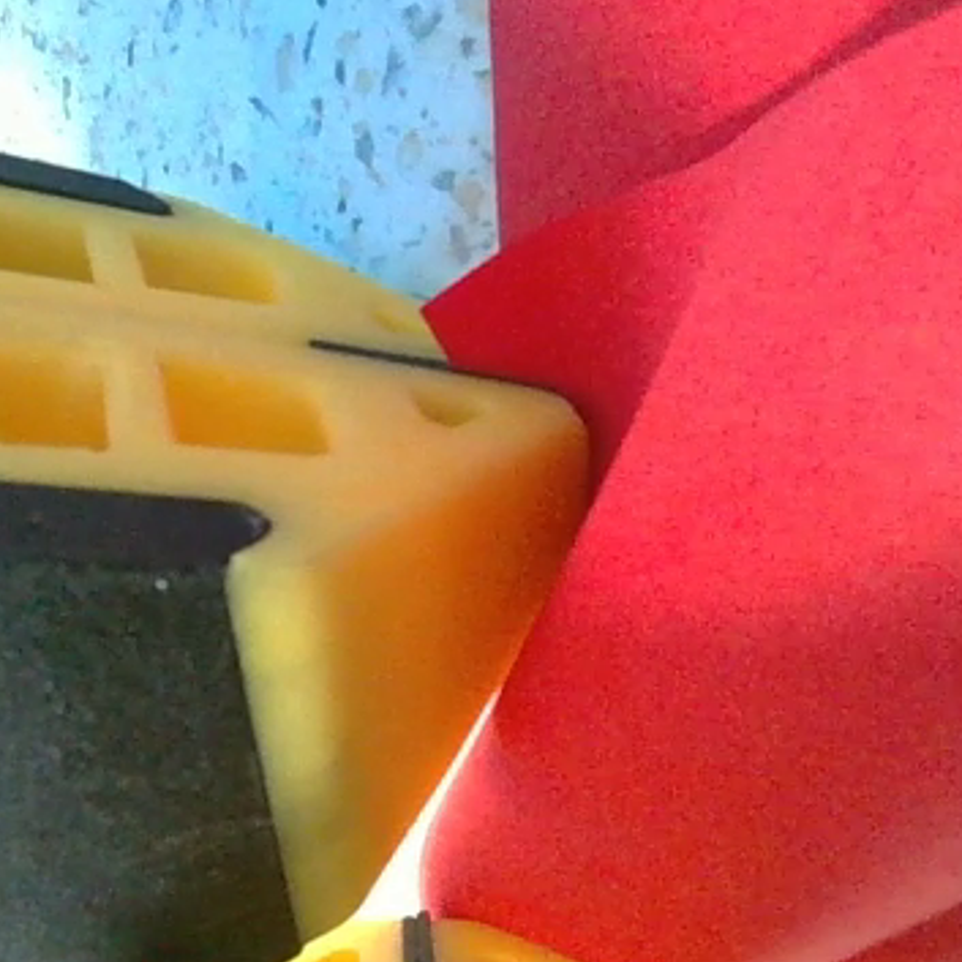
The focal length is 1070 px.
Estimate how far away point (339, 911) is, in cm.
6.9
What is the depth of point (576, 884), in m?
0.09
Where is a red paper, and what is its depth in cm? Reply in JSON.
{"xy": [908, 614], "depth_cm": 6.1}
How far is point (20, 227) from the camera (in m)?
0.07
